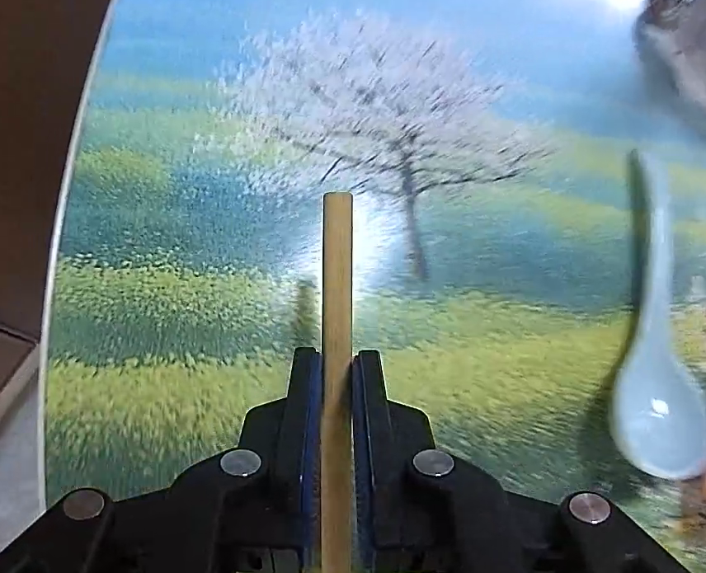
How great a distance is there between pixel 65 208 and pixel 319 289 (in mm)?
96

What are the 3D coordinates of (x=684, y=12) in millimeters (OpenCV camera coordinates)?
(175, -135, 193)

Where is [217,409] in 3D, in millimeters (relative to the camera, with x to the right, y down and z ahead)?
(-42, 40, 154)

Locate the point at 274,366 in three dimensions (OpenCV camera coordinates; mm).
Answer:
(-25, 26, 161)

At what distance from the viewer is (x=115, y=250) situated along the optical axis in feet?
0.52

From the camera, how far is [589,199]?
199 mm

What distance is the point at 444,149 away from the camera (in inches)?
7.54

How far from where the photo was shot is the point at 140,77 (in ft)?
0.58

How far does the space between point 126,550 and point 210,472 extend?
0.067 feet

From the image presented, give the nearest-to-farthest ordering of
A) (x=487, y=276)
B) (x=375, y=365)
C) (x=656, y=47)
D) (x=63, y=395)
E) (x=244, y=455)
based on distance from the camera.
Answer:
(x=244, y=455) < (x=375, y=365) < (x=63, y=395) < (x=487, y=276) < (x=656, y=47)

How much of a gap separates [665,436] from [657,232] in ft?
0.28

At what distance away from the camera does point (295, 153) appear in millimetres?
180

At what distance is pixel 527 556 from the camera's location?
69 mm

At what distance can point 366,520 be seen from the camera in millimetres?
80

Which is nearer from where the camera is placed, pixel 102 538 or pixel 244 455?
pixel 102 538

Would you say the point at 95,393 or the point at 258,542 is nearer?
the point at 258,542

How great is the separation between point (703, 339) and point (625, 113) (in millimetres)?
116

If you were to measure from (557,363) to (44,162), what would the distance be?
35.9 cm

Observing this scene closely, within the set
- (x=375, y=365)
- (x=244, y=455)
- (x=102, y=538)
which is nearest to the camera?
(x=102, y=538)

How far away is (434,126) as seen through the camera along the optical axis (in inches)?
7.62

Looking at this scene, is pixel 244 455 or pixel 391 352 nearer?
pixel 244 455

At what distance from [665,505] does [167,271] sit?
21.9 cm

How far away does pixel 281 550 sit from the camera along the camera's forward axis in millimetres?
72
